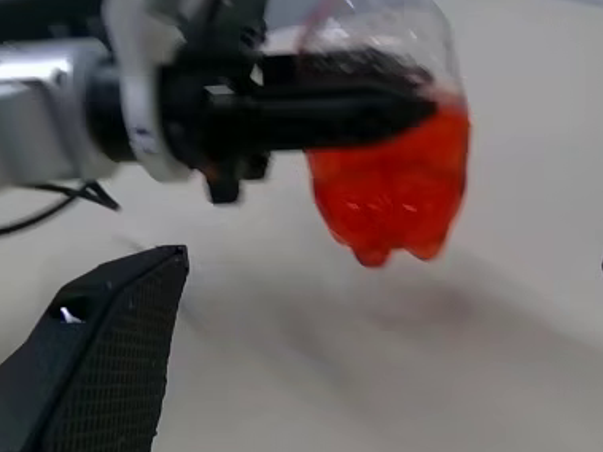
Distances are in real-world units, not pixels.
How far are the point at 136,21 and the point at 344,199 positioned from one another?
118 mm

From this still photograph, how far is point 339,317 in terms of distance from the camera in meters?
0.334

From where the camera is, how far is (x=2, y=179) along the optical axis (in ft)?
0.942

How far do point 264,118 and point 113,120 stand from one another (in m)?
0.071

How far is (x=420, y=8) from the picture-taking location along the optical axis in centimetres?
25.8

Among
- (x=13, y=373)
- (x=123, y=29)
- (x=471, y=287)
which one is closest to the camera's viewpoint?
(x=13, y=373)

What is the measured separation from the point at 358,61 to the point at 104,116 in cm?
11.5

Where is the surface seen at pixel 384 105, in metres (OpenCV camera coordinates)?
(0.033, -0.048, 0.246)

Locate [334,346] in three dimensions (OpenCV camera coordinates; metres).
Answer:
(0.017, 0.061, 0.317)

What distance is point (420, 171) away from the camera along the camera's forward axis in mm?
273

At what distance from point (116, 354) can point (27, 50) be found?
0.254 meters

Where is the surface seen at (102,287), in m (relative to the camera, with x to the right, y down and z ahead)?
(-0.025, 0.008, 0.079)

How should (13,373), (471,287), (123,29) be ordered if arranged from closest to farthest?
(13,373)
(123,29)
(471,287)

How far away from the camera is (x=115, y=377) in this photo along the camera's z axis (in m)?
0.074

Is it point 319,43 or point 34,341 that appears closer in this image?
point 34,341

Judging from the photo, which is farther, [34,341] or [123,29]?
[123,29]

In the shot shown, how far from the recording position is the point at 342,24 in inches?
10.04

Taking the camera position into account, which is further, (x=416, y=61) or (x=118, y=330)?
(x=416, y=61)

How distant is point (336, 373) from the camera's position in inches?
11.92

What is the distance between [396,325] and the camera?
323 mm

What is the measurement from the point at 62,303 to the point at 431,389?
0.781 ft

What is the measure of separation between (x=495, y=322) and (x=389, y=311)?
0.055 m

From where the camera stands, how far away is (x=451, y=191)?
0.934ft
